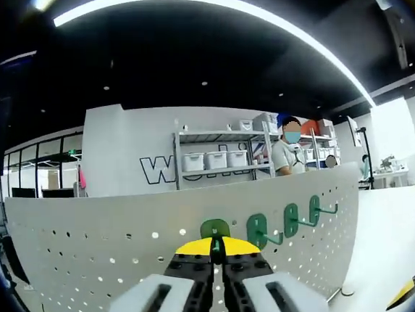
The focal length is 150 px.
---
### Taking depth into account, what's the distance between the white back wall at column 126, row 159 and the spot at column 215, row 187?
About 268 cm

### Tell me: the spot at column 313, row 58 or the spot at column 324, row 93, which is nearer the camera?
The spot at column 313, row 58

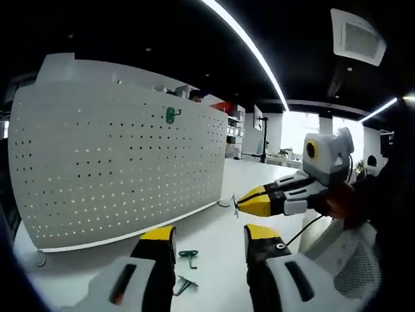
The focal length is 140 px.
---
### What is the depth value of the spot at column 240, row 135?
About 473 cm

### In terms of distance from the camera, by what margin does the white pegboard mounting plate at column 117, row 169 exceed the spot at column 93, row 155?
About 5 cm

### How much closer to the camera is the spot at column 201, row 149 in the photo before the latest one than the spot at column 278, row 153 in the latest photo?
71 cm

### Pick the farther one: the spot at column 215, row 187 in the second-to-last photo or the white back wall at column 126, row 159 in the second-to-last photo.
The white back wall at column 126, row 159 in the second-to-last photo

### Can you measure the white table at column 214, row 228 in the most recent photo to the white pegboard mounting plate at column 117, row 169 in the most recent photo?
About 32 cm

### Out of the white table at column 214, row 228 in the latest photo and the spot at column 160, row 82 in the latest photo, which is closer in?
The white table at column 214, row 228 in the latest photo

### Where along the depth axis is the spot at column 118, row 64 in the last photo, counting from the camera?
About 180 cm

